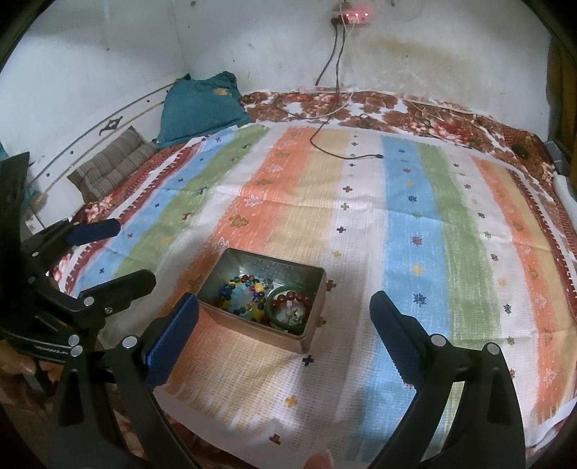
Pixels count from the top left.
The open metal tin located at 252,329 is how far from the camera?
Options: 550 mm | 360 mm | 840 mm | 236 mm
236 mm
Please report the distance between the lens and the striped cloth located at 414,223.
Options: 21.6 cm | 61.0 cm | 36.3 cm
36.3 cm
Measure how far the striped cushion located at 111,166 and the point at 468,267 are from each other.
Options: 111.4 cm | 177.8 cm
111.4 cm
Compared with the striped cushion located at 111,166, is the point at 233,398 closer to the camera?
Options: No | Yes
Yes
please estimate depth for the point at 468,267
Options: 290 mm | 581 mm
290 mm
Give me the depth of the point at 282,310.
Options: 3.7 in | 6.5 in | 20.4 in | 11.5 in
11.5 in
